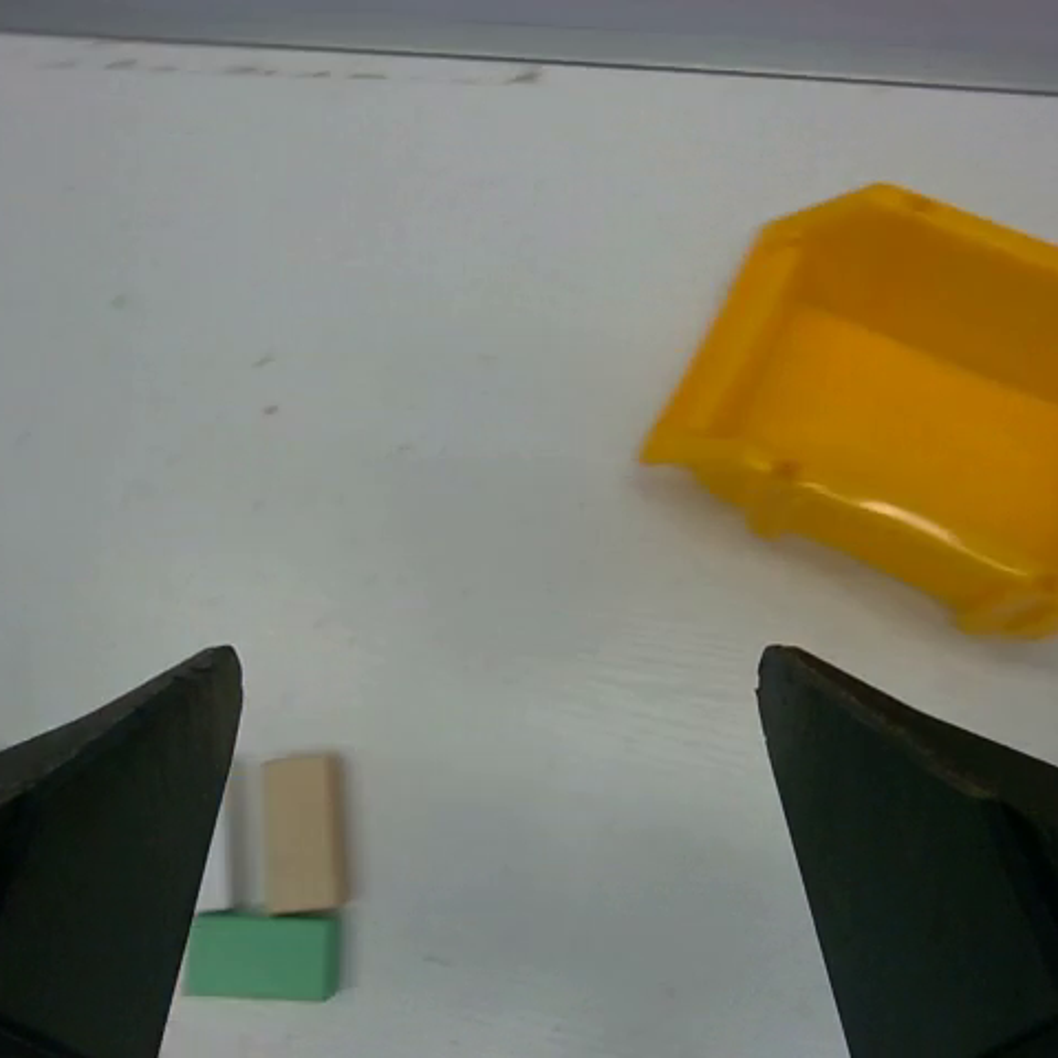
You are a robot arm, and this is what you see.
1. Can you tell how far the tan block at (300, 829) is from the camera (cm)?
36.1 centimeters.
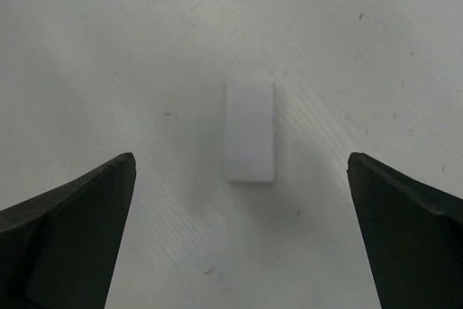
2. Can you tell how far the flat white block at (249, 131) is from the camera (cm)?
21.2 centimeters.
